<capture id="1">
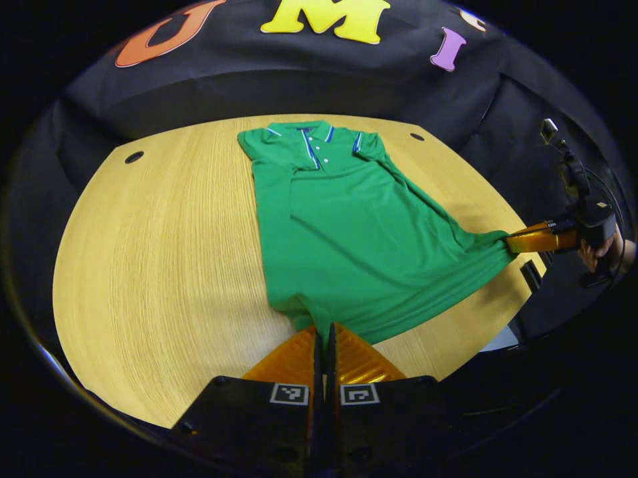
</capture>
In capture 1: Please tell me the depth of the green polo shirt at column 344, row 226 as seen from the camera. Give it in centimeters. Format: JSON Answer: {"answer_cm": 27}
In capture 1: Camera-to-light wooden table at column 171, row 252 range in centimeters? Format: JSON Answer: {"answer_cm": 21}
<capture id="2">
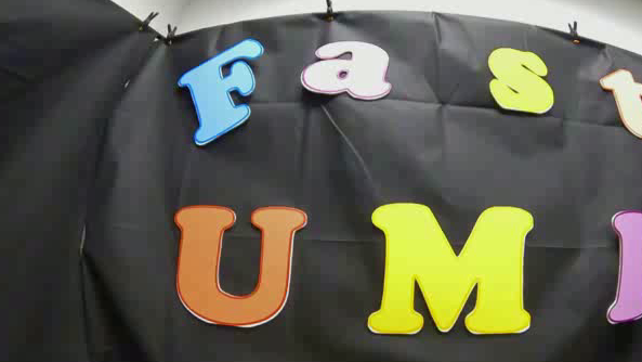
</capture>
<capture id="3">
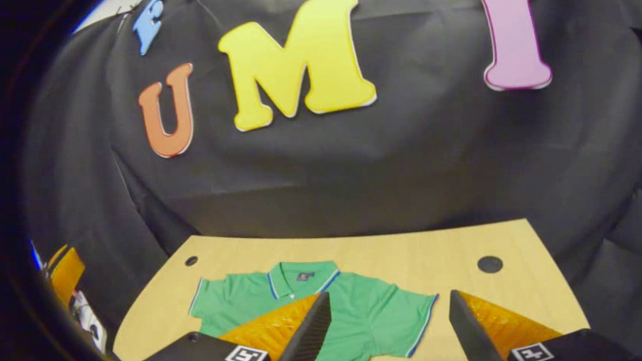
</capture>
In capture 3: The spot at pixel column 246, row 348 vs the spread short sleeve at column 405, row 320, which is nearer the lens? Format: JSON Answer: {"answer": "spot at pixel column 246, row 348"}
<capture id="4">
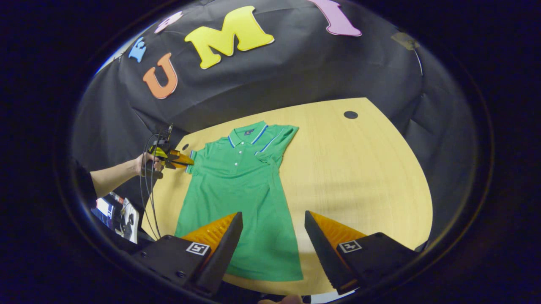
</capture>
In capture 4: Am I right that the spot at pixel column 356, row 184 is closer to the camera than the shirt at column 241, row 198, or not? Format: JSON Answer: {"answer": true}
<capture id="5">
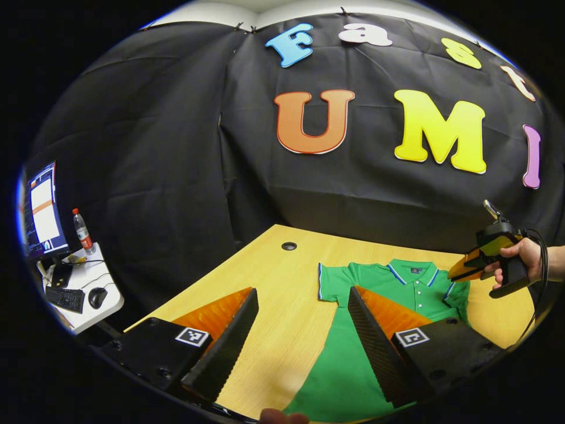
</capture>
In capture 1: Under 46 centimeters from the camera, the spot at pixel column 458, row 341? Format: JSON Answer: {"answer": true}
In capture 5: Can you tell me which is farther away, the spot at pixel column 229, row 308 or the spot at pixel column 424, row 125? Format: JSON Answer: {"answer": "spot at pixel column 424, row 125"}
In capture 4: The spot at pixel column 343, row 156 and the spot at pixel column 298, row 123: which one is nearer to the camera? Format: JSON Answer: {"answer": "spot at pixel column 343, row 156"}
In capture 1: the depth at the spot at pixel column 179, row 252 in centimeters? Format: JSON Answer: {"answer_cm": 21}
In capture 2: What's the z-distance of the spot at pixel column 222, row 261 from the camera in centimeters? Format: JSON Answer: {"answer_cm": 67}
